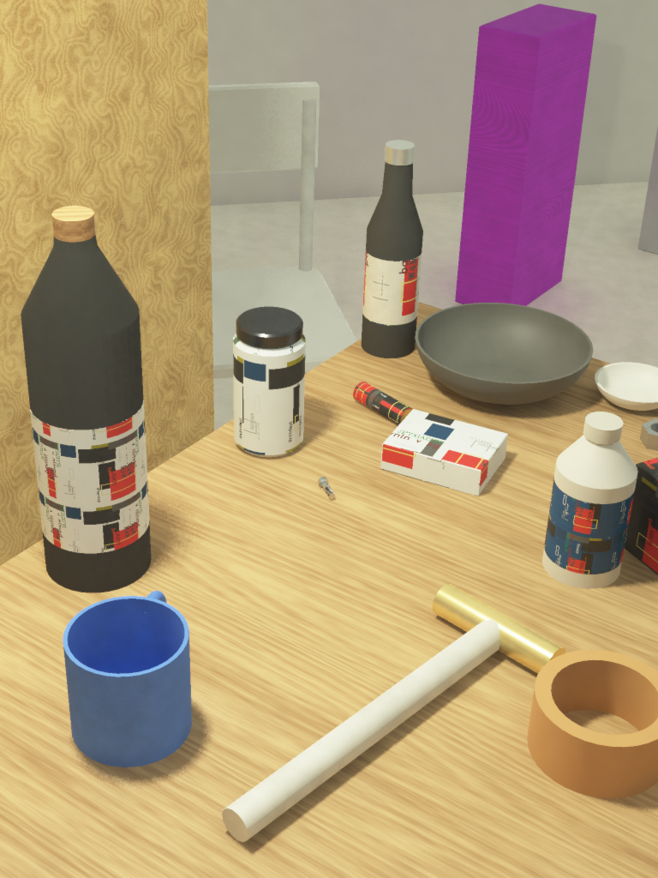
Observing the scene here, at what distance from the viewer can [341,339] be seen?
8.216 ft

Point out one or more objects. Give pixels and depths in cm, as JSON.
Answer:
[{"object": "bowl", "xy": [503, 351], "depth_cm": 145.0}, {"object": "bottle", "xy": [392, 261], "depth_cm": 138.8}]

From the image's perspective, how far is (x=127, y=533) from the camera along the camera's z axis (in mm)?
1064

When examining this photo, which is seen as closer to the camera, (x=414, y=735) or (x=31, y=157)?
(x=414, y=735)

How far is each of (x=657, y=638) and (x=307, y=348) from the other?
4.875 feet

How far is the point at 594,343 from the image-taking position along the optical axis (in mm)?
3545

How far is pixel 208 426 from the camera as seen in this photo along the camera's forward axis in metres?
1.885

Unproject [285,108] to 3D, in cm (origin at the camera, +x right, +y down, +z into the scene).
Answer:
(-8.5, -64.7, 259.2)

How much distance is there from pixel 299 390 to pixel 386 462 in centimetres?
10.7

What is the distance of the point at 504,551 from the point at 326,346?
1368 mm

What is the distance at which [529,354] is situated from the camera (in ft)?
4.731

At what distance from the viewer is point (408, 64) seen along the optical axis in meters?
4.217

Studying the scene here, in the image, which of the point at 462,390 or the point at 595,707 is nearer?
the point at 595,707

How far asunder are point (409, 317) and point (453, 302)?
2337 millimetres

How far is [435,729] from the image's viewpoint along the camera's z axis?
0.957 metres

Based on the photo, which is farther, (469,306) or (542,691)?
(469,306)

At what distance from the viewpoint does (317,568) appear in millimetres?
1117

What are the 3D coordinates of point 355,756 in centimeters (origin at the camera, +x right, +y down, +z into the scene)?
(1.8, 22.0, 91.6)
